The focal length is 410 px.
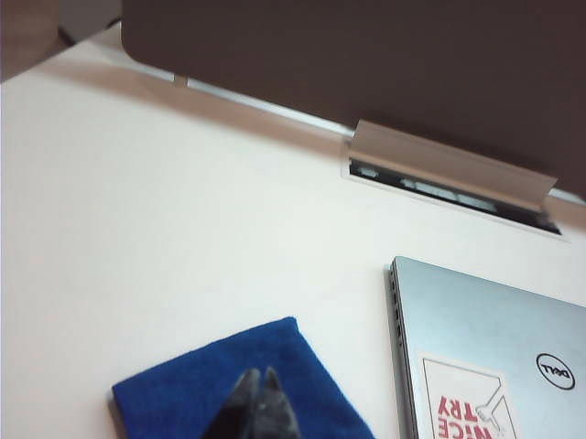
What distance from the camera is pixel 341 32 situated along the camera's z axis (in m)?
0.664

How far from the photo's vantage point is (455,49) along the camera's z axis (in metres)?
0.657

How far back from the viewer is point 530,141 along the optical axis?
732 mm

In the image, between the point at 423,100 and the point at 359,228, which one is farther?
the point at 423,100

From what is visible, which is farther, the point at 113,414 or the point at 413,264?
the point at 413,264

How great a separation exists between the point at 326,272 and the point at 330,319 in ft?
0.216

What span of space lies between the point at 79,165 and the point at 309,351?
349mm

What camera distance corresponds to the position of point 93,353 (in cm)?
32.4

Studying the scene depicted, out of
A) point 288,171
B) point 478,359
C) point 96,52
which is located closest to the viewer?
point 478,359

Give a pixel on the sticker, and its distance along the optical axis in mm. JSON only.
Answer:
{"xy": [463, 404], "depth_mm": 358}

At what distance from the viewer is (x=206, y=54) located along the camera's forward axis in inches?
28.19

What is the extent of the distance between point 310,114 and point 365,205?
0.242 m

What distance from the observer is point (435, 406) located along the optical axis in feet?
1.146

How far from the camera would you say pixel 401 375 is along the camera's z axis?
1.263 ft

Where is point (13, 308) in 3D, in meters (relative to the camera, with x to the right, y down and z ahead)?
(-0.229, 0.070, 0.333)

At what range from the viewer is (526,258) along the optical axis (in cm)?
60.4

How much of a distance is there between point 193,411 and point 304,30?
1.914ft

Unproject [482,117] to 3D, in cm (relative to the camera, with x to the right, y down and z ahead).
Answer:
(31.0, -17.7, 71.6)
